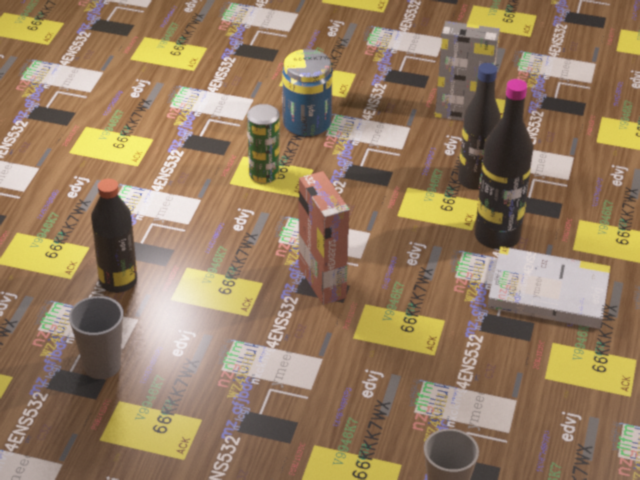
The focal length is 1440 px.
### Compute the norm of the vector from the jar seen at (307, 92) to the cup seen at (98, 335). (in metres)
0.65 m.

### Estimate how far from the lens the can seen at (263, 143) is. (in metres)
2.38 m.

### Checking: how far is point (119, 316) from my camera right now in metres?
2.08 m.

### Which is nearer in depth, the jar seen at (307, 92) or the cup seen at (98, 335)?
The cup.

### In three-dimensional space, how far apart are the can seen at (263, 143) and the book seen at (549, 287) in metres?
0.53 m.

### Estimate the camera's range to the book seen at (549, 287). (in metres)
2.24 m.

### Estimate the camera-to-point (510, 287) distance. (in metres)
2.23 m.

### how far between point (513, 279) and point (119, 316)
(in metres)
0.62 m.

